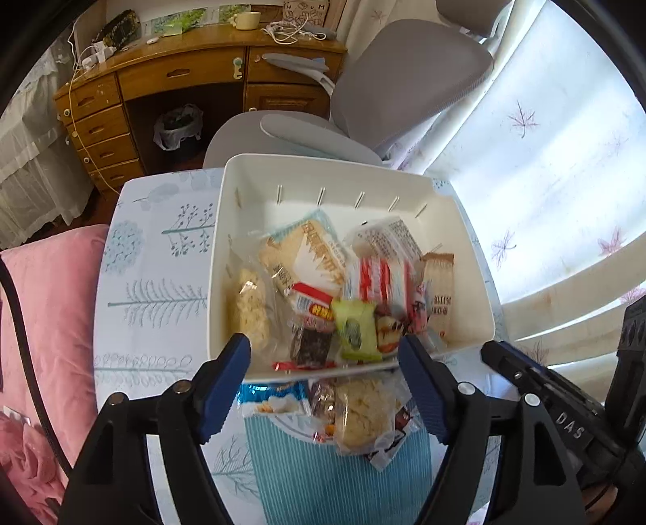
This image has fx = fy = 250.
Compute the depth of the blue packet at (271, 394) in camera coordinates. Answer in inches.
~9.0 in.
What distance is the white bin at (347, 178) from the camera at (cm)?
~31.3 cm.
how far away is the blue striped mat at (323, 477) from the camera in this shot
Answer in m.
~0.219 m.
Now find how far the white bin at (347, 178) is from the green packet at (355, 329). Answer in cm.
~19.5 cm.
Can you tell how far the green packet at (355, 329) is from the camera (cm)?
~25.4 cm.
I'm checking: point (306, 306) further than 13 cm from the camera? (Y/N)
Y.
